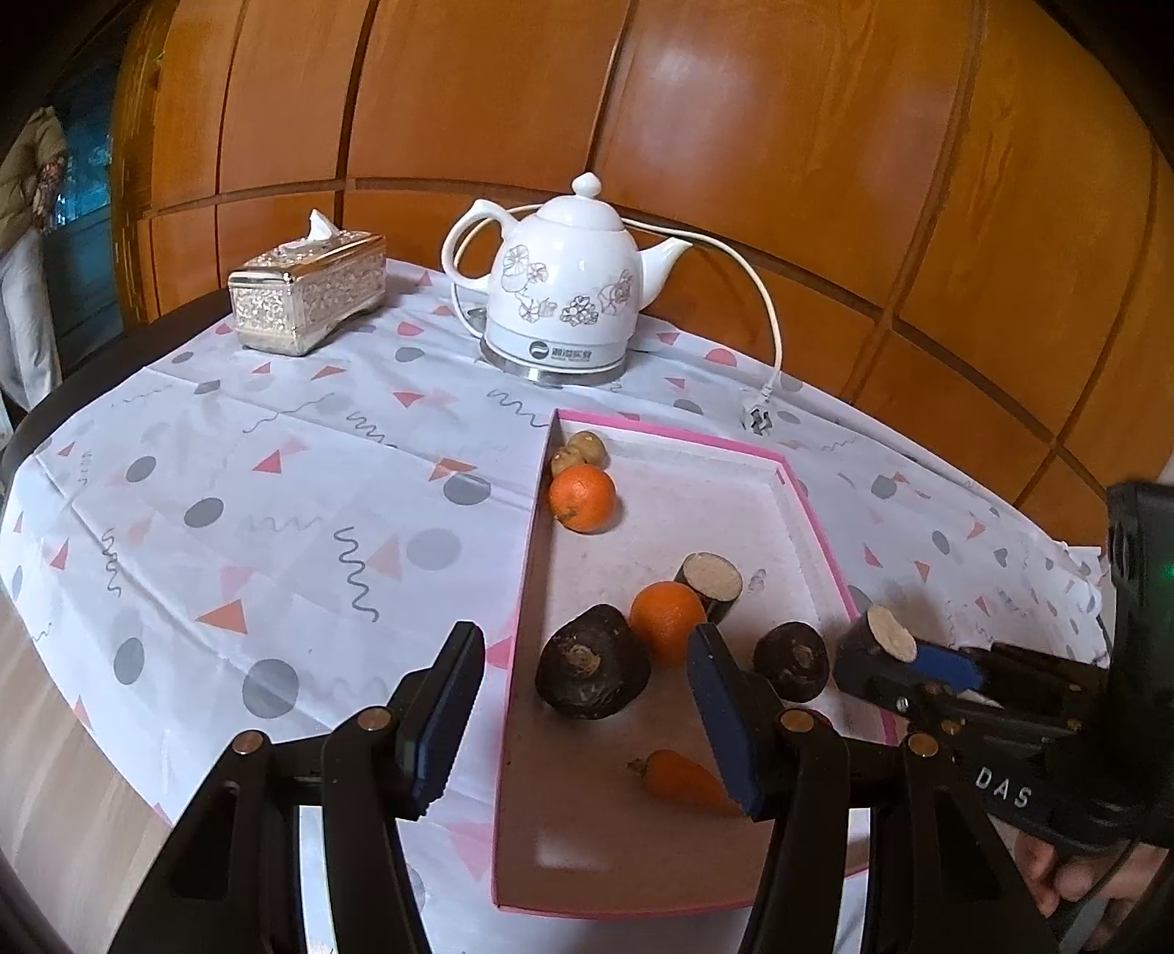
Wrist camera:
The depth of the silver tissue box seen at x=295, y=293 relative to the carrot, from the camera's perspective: farther.
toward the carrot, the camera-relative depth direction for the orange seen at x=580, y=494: closer
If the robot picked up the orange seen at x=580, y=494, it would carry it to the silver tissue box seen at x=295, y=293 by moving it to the left in the frame.
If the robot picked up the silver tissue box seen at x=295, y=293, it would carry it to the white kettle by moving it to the right in the frame.
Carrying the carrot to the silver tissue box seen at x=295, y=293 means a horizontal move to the left in the frame.
